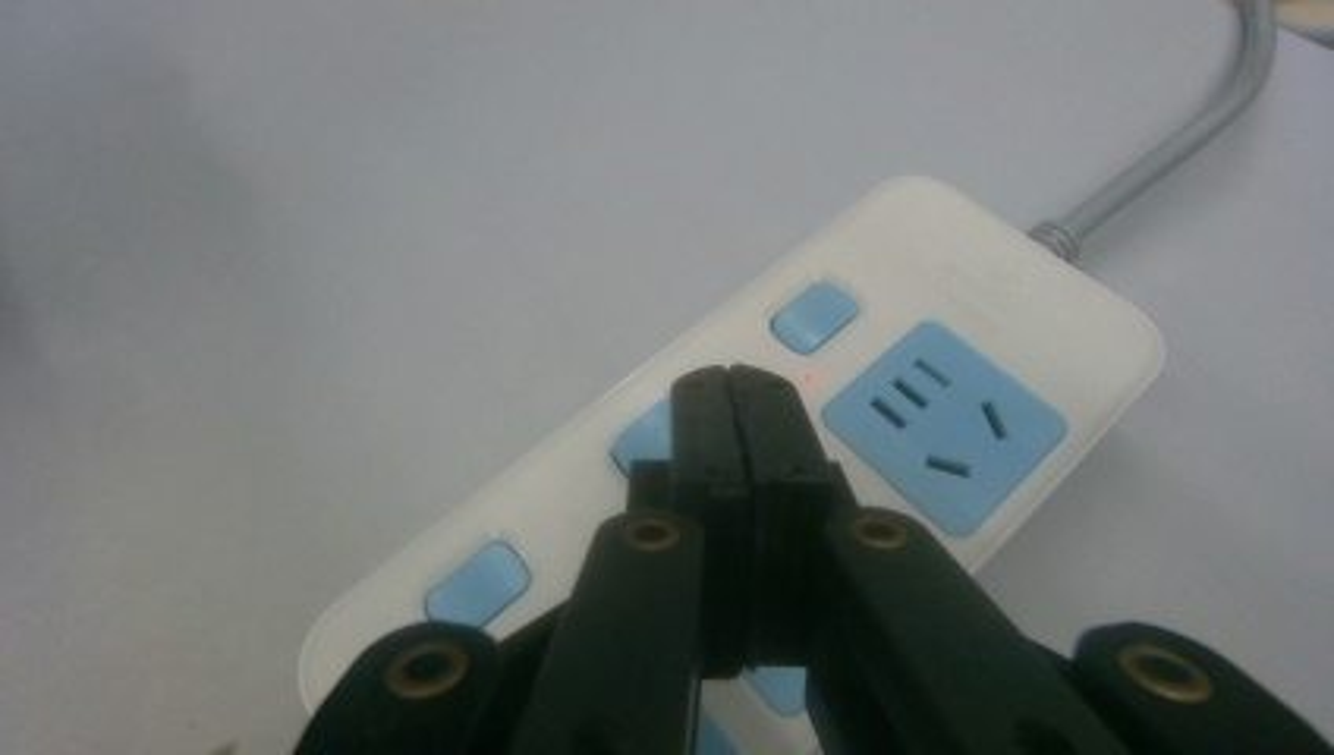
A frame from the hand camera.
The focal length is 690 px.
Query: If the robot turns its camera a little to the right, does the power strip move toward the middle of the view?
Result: yes
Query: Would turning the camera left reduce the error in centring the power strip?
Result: no
